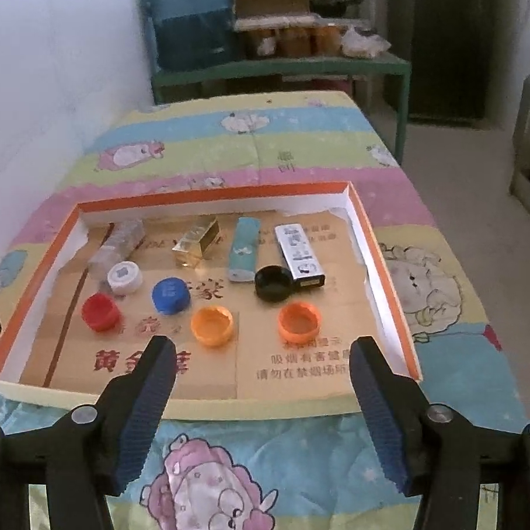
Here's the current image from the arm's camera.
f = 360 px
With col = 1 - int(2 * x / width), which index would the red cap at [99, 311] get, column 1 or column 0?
Column 1.
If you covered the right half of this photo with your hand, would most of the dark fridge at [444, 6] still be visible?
No.
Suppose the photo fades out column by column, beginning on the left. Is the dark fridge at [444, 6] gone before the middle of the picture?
No.
